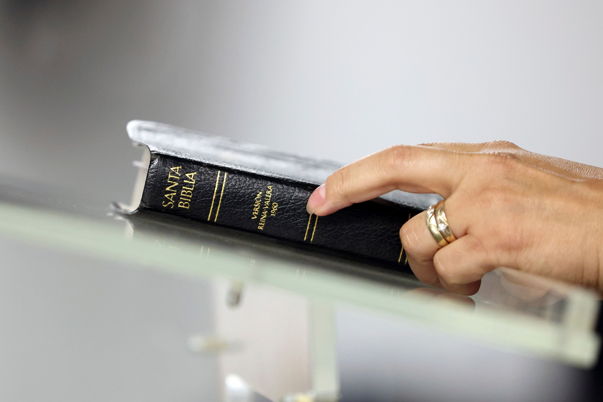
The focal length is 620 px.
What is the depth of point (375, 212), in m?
0.312
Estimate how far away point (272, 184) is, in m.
0.299
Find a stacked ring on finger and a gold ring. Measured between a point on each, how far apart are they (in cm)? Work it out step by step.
Stacked ring on finger: at (439, 225), depth ≈ 29.4 cm
Gold ring: at (443, 223), depth ≈ 29.5 cm
Difference in the image plane ≈ 0.2 cm
Depth difference = 29.5 - 29.4 = 0.1 cm
Distance = √(difference in the image plane² + depth difference²) = √(0.2² + 0.1²) = 0.2 cm
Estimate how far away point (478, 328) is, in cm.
17.9
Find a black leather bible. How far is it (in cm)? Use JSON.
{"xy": [260, 196], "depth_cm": 30.0}
